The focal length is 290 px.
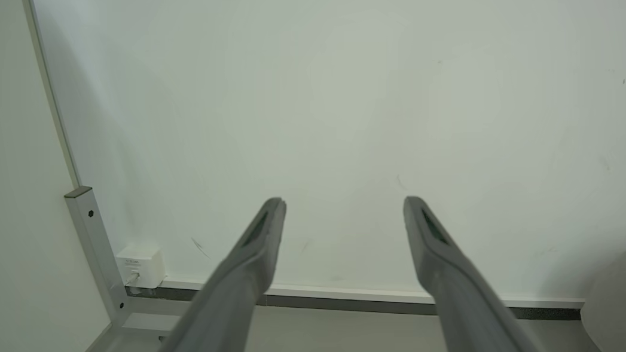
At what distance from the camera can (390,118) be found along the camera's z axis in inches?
22.37

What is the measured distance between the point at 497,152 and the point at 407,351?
487 millimetres

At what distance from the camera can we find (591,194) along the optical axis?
1.871 feet

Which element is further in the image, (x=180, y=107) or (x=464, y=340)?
(x=180, y=107)

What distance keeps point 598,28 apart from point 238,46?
65.4cm

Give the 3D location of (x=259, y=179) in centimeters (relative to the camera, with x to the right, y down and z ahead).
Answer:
(-11.5, 0.8, 64.9)

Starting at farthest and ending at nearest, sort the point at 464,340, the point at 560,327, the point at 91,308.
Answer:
the point at 560,327 → the point at 91,308 → the point at 464,340

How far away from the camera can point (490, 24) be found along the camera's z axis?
48.8 centimetres

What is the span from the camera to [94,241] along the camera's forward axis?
0.564 meters

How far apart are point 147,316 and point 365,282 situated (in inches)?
19.92

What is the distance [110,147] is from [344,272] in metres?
0.606

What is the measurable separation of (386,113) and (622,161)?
0.512m

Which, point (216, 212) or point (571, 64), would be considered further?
point (216, 212)

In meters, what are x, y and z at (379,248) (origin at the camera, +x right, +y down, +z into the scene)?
(0.160, 0.173, 0.680)

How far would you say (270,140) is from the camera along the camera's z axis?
0.614 metres

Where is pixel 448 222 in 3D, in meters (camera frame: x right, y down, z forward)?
(0.307, 0.106, 0.634)

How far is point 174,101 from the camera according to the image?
608 millimetres

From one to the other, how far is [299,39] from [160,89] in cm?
29.8

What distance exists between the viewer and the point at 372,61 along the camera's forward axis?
53.5 cm

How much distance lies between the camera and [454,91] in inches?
21.08

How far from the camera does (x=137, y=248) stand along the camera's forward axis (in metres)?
0.739

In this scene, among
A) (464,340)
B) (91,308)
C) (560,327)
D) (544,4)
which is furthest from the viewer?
(560,327)
